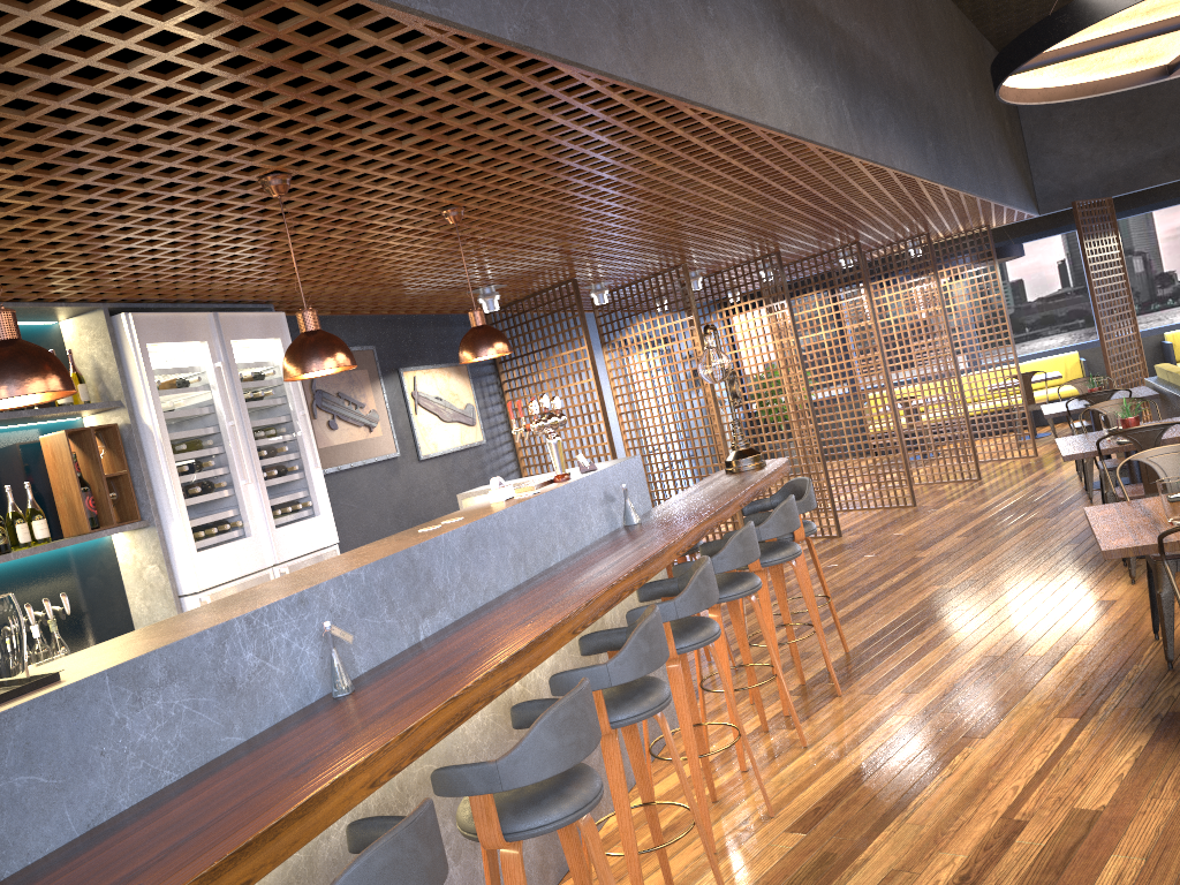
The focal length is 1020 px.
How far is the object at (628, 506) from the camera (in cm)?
505.9
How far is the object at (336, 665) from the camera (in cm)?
283.9
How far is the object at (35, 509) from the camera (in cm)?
445.6
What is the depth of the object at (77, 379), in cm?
478.5
